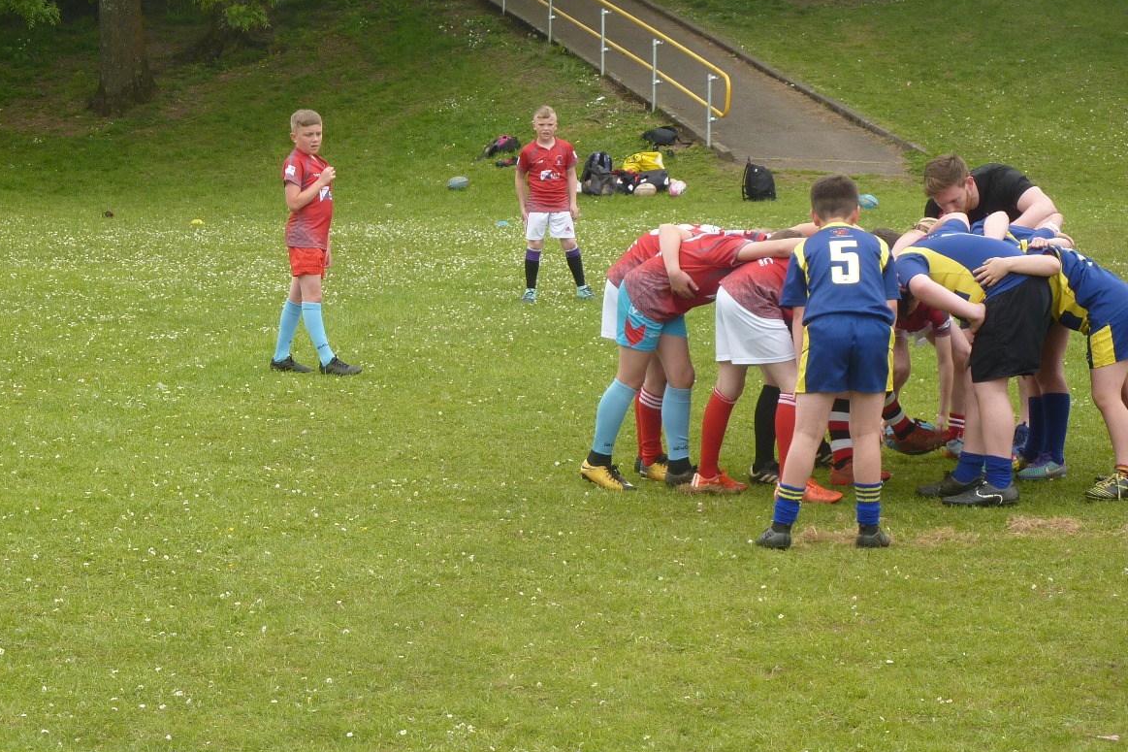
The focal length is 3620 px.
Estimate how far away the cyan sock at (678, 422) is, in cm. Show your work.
Endpoints: (676, 388), (672, 460)
Real size ~ 28.2 cm
Size in pixels = sqrt((676 - 672)**2 + (460 - 388)**2) = 72 px
Depth = focal length * real size / size in pixels = 3620 * 28.2 / 72 = 1417.8 cm
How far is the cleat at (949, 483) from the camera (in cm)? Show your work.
Endpoints: (915, 492), (983, 477)
Real size ~ 26.2 cm
Size in pixels = sqrt((983 - 915)**2 + (492 - 477)**2) = 70 px
Depth = focal length * real size / size in pixels = 3620 * 26.2 / 70 = 1354.9 cm
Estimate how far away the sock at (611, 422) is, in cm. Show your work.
Endpoints: (623, 383), (595, 452)
Real size ~ 28.9 cm
Size in pixels = sqrt((623 - 595)**2 + (452 - 383)**2) = 74 px
Depth = focal length * real size / size in pixels = 3620 * 28.9 / 74 = 1413.8 cm
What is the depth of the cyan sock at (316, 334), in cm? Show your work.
Endpoints: (309, 302), (326, 364)
Real size ~ 35.5 cm
Size in pixels = sqrt((326 - 309)**2 + (364 - 302)**2) = 64 px
Depth = focal length * real size / size in pixels = 3620 * 35.5 / 64 = 2008.0 cm
